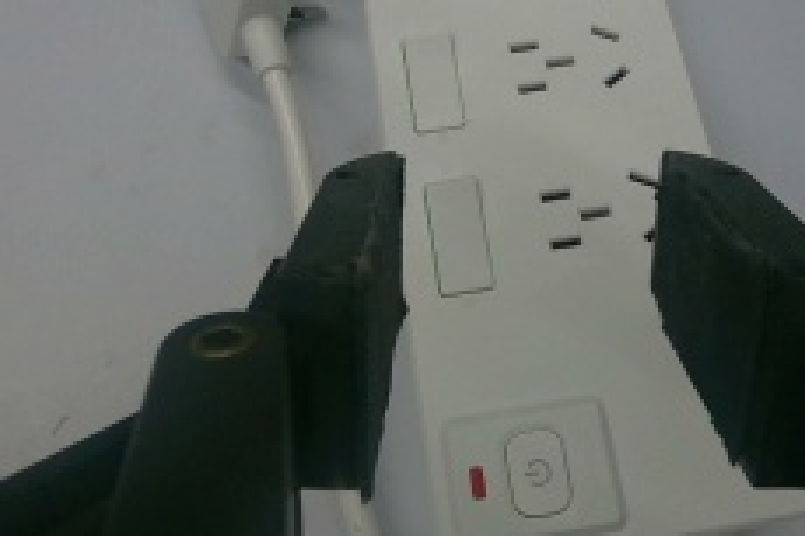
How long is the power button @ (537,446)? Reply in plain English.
The longest visible dimension of the power button @ (537,446) is 0.7 inches.

